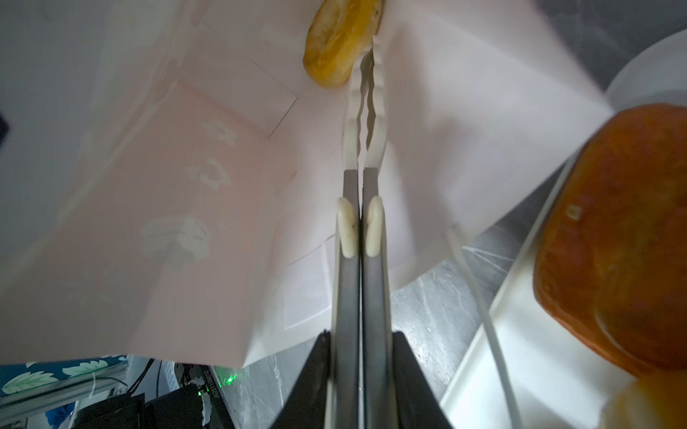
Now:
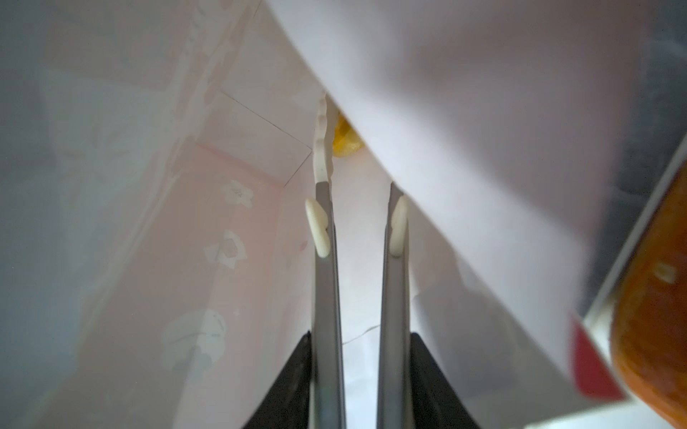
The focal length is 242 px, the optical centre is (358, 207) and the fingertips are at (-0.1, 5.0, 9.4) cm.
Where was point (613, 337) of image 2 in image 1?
[536, 265]
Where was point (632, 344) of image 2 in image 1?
[548, 270]
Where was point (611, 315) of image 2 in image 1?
[537, 253]
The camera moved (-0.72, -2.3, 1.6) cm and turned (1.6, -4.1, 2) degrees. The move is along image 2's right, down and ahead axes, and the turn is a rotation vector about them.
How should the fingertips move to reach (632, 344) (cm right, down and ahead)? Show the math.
Match in image 1: (548, 270)
Lens distortion: small
With the camera's turn undone = (548, 270) rotated by (-1.6, 4.1, -2) degrees = (582, 274)
Disparity in y = 274 - 344 = -70 px
Pixels from centre = 274 - 207 = 67 px
Depth = (focal length · move down - pixels from centre · move ahead) / disparity = (242 · (-2.3) - 67 · 1.6) / (-70) = (-556.6 - 107.2) / (-70) = -663.8 / (-70) = 9.5 cm
Right of the camera ≈ 10.8 cm
Down from the camera ≈ 5.1 cm
Offset = (right, down, depth) - fingertips = (10.8, 5.1, 9.5) - (-0.1, 5.0, 9.4) = (10.9, 0.1, 0.1) cm
Would the fingertips close on that exact spot? no
